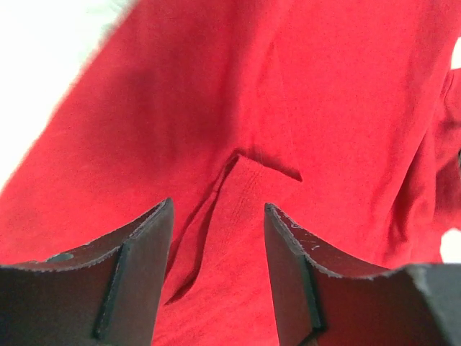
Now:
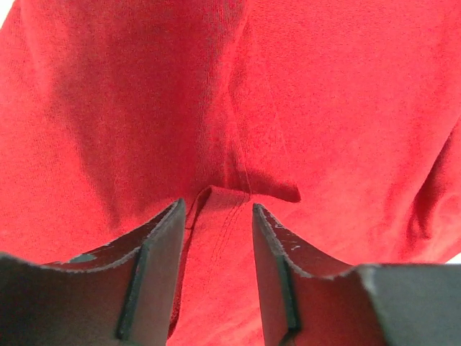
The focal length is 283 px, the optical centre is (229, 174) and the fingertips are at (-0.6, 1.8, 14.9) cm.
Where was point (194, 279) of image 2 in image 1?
[214, 238]
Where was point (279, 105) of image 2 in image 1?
[289, 103]
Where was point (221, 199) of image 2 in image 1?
[242, 168]
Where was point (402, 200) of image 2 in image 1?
[383, 202]
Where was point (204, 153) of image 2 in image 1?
[234, 131]
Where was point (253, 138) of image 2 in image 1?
[268, 127]
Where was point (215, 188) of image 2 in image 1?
[240, 156]
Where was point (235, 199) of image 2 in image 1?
[254, 168]
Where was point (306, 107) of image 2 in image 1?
[309, 107]
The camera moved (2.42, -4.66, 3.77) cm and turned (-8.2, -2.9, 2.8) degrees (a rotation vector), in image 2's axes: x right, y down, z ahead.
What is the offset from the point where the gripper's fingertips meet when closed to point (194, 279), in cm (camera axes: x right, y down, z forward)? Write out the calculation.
Match in image 1: (214, 238)
Lens distortion: small
Without the rotation = (214, 238) rotated by (8.2, 2.9, -2.8) degrees = (231, 197)
Parallax in y = 197 − 279 = -82 px
Pixels from centre = 197 − 174 = 23 px
Depth = (focal length × move down − pixels from centre × move ahead) ÷ parallax = (283 × (-4.66) − 23 × 3.77) ÷ (-82) = (-1318.78 − 86.71) ÷ (-82) = -1405.49 ÷ (-82) = 17.1 cm
Right of the camera = (x − centre x) × depth ÷ focal length = (194 − 229) × 17.1 ÷ 283 = -2.1 cm
Down from the camera = (y − centre y) × depth ÷ focal length = (279 − 174) × 17.1 ÷ 283 = 6.3 cm
From the fingertips = (right, down, depth) − fingertips = (-2.1, 6.3, 17.1) − (-0.6, 1.8, 14.9) = (-1.5, 4.5, 2.2) cm
Would closing now pinch that exact spot? no
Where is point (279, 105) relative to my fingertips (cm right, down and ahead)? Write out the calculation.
Match in image 1: (289, 103)
Lens distortion: small
Without the rotation = (289, 103) rotated by (8.2, 2.9, -2.8) degrees = (303, 53)
Parallax in y = 53 − 105 = -52 px
Pixels from centre = 53 − 174 = -121 px
Depth = (focal length × move down − pixels from centre × move ahead) ÷ parallax = (283 × (-4.66) − (-121) × 3.77) ÷ (-52) = (-1318.78 − (-456.17)) ÷ (-52) = -862.61 ÷ (-52) = 16.6 cm
Right of the camera = (x − centre x) × depth ÷ focal length = (279 − 229) × 16.6 ÷ 283 = 2.9 cm
Down from the camera = (y − centre y) × depth ÷ focal length = (105 − 174) × 16.6 ÷ 283 = -4.0 cm
From the fingertips = (right, down, depth) − fingertips = (2.9, -4.0, 16.6) − (-0.6, 1.8, 14.9) = (3.5, -5.8, 1.7) cm
Would closing now pinch that exact spot? no
